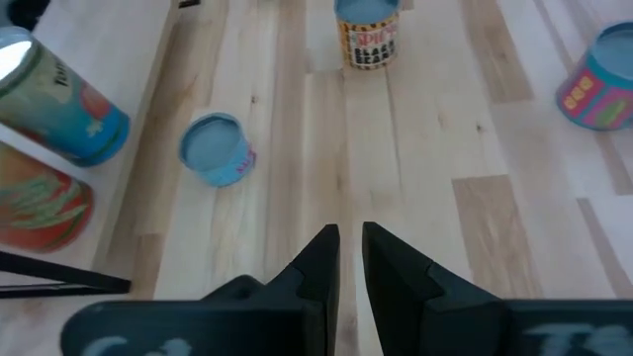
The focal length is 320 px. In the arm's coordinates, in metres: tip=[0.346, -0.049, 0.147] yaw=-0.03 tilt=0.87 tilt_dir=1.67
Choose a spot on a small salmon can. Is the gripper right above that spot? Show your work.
Small salmon can: pixel (219, 156)
Where the gripper would land: (366, 305)
Offset right in the image ≈ -0.127 m
Offset up in the image ≈ 0.132 m
Image right, in the arm's axes = (cos(yaw), sin(yaw)) = (cos(-0.03), sin(-0.03)) = (1.000, -0.030)
Image up, in the arm's axes = (-sin(yaw), cos(yaw)) = (0.030, 1.000)
Move = offset right × image right + offset up × image up = -0.127 × (1.000, -0.030) + 0.132 × (0.030, 1.000) = (-0.123, 0.136) m
Target = tip + move = (0.346, -0.049) + (-0.123, 0.136) = (0.223, 0.087) m
Distance to move = √((-0.123)² + 0.136²) = 0.183 m
Lined up (within 0.02 m)? 0.183 ≥ 0.02, so no
